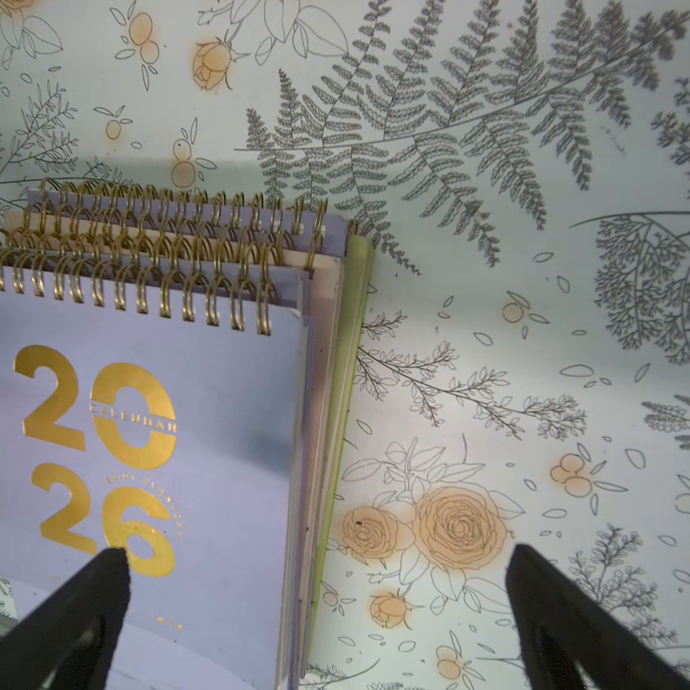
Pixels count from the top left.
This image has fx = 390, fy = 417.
How far past the fingertips, in the pointing direction, is the calendars at column 123, row 447?
Around 4.7 centimeters.

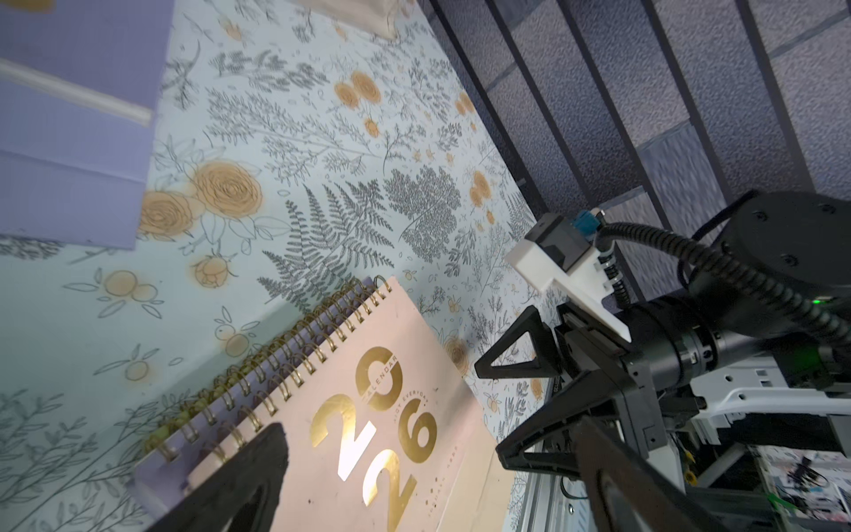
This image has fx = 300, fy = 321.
How far past the fingertips, in the pointing direction, is the bottom lilac calendar at column 154, row 483?
Around 0.7 centimeters.

